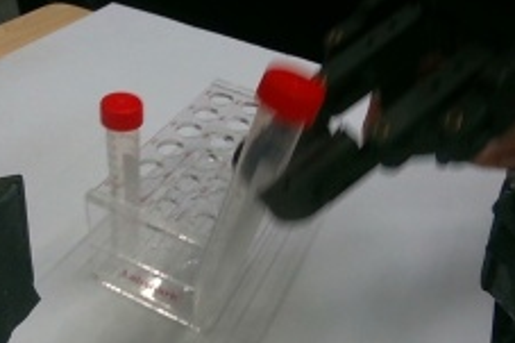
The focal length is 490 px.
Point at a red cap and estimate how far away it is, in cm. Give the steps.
Position in the image: (121, 107)
Opposite edges: (100, 111), (141, 111)
Apparent size = 141 − 100 = 41 px
Real size ≈ 1.9 cm
Depth = focal length × real size / apparent size = 490 × 1.9 / 41 = 22.7 cm
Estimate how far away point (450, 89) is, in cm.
15.8
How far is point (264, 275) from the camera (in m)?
0.326
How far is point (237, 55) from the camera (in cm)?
57.0
